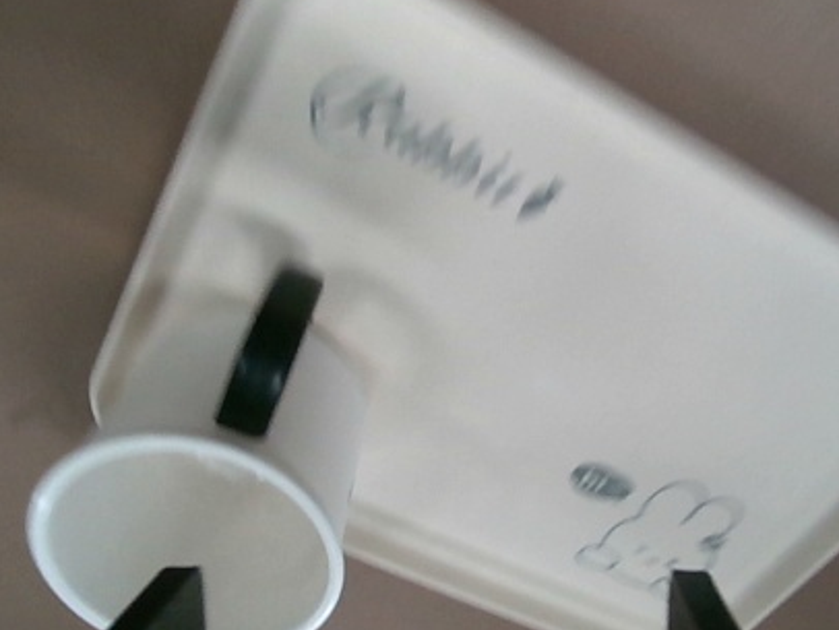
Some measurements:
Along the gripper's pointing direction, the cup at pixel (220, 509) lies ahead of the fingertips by 13.6 cm.
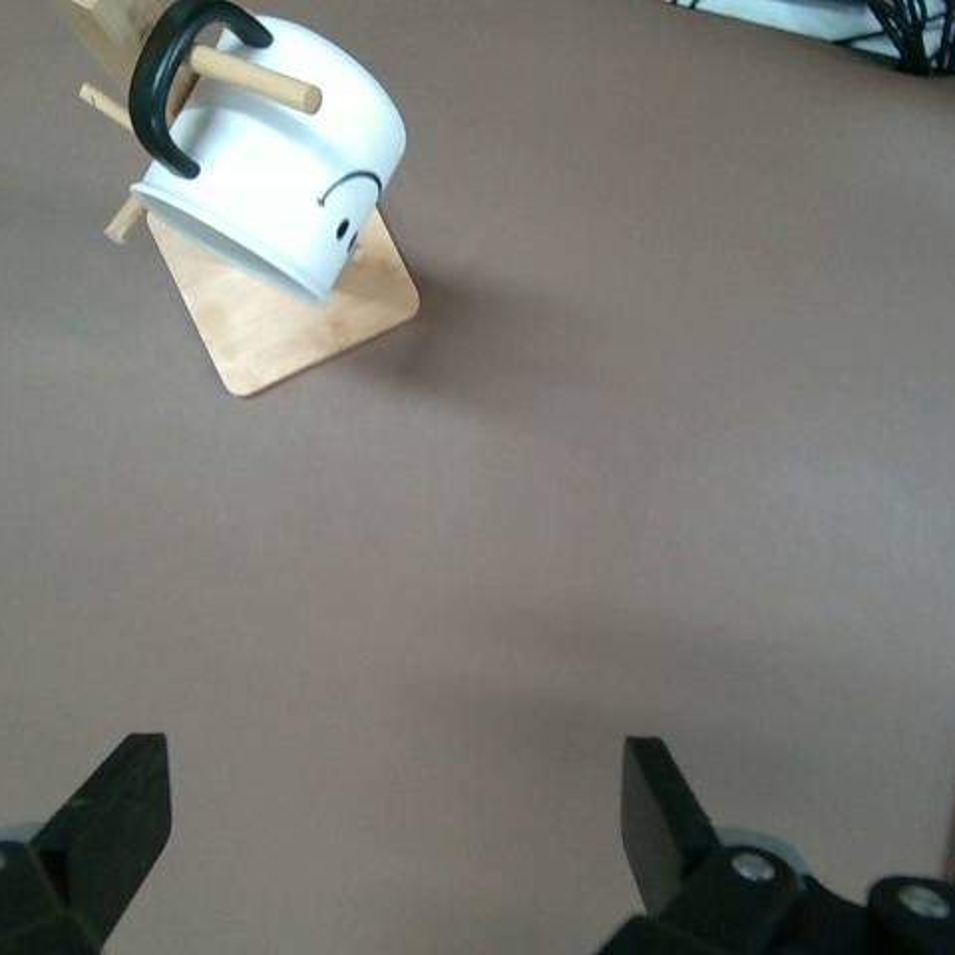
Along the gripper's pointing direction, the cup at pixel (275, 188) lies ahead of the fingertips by 15.0 cm.
